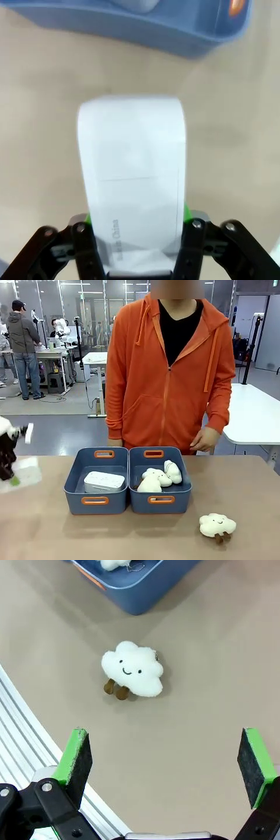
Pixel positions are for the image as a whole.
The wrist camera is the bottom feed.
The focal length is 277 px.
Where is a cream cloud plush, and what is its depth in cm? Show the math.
Location: (132, 672)
Endpoints: (127, 687), (140, 647)
Apparent size = √((140 − 127)² + (687 − 647)²) = 42 px
True size ≈ 6.4 cm
Depth = focal length × true size / apparent size = 277 × 6.4 / 42 = 42.2 cm
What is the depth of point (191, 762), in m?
0.39
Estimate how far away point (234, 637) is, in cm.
43.4
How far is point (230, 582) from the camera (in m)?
0.47
